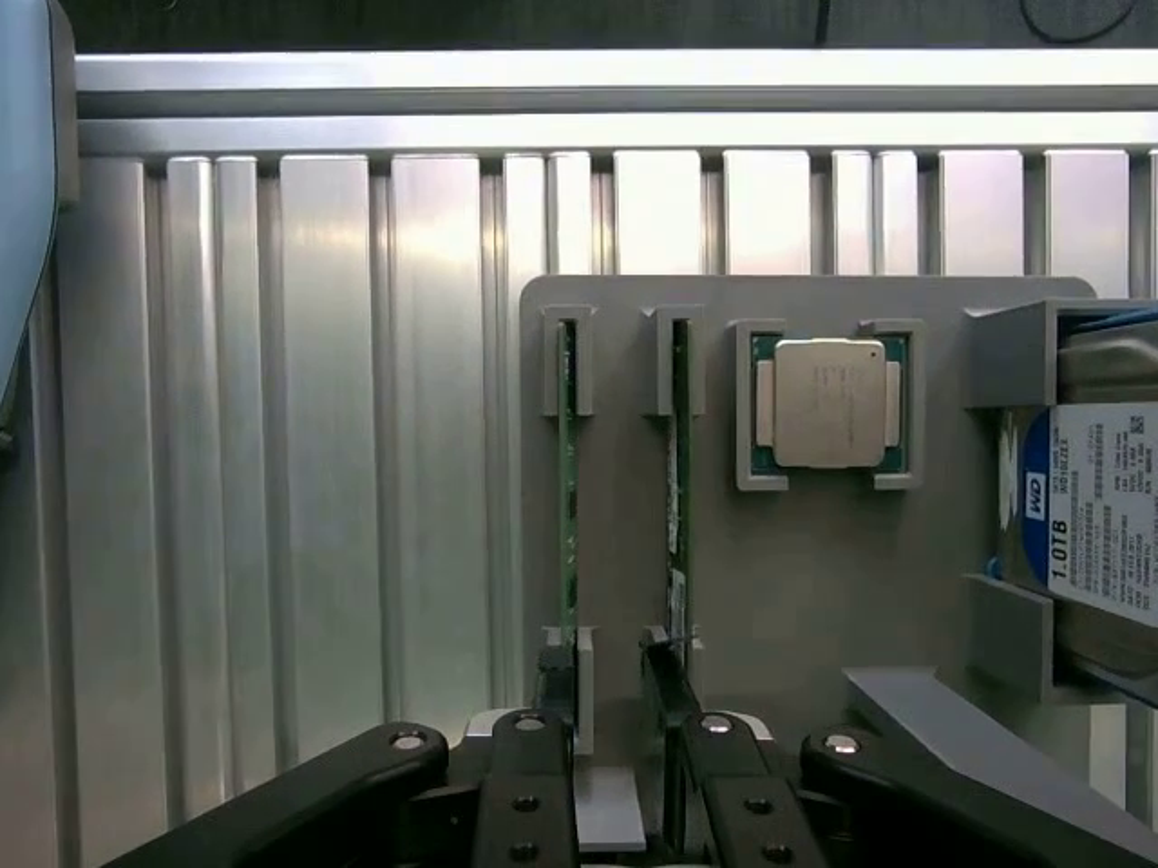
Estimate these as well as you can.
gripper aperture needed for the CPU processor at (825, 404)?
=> 0.051 meters
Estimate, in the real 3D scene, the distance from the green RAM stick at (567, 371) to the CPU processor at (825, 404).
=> 0.087 meters
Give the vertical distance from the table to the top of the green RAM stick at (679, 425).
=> 0.026 meters
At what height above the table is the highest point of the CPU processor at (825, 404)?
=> 0.017 meters
